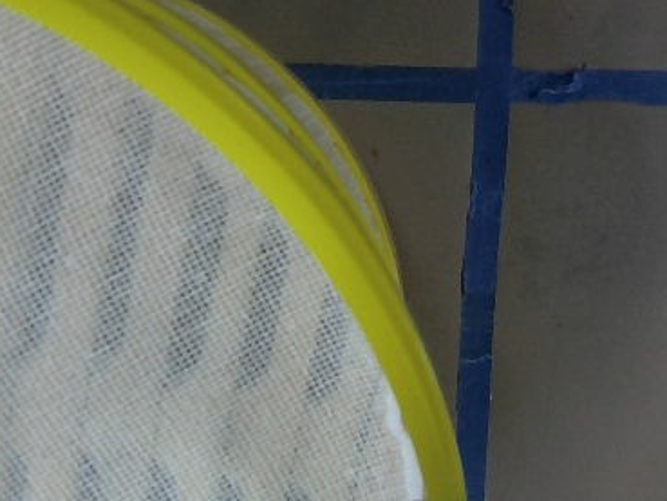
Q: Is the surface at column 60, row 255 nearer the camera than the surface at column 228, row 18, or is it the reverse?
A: The surface at column 60, row 255.
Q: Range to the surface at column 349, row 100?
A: The depth is 0.244 metres.
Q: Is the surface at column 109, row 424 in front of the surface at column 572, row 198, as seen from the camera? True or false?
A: true
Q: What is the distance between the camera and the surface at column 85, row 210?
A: The camera is 0.176 metres from the surface at column 85, row 210.
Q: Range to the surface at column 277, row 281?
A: Roughly 0.171 metres from the viewpoint.
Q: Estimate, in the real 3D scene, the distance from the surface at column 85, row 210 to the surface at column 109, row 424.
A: 0.048 metres or so.
